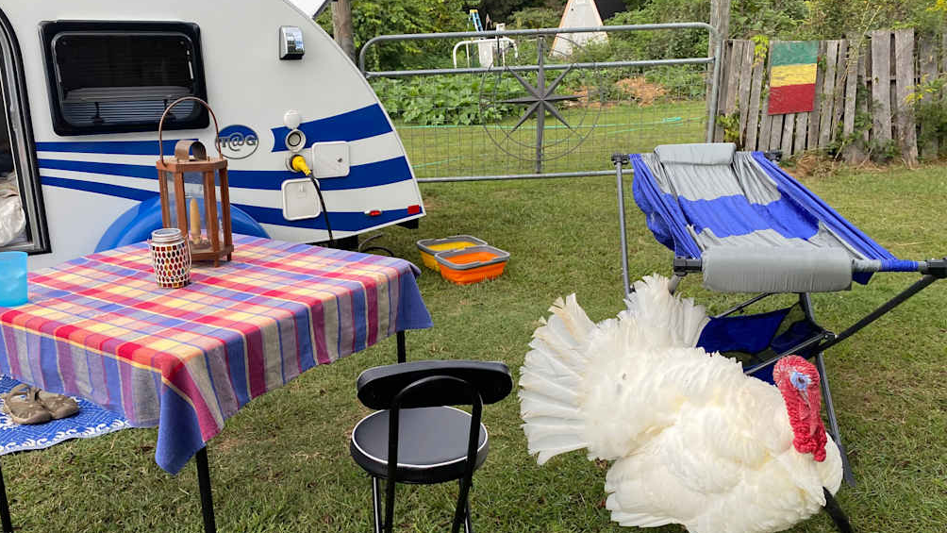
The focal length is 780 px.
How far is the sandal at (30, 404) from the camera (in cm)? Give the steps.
Edge pixels: (5, 411), (49, 411)
True size: about 21.1 cm
Apparent size = 49 - 5 = 44 px
Depth = focal length * true size / apparent size = 780 * 21.1 / 44 = 374.0 cm
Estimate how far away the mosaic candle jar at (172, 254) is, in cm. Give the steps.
Edge pixels: (167, 228), (174, 288)
True size: about 19.5 cm
Apparent size = sqrt((174 - 167)^2 + (288 - 228)^2) = 60 px
Depth = focal length * true size / apparent size = 780 * 19.5 / 60 = 253.5 cm
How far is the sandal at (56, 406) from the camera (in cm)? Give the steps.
Edge pixels: (39, 401), (80, 409)
True size: about 20.5 cm
Apparent size = sqrt((80 - 39)^2 + (409 - 401)^2) = 42 px
Depth = focal length * true size / apparent size = 780 * 20.5 / 42 = 380.7 cm
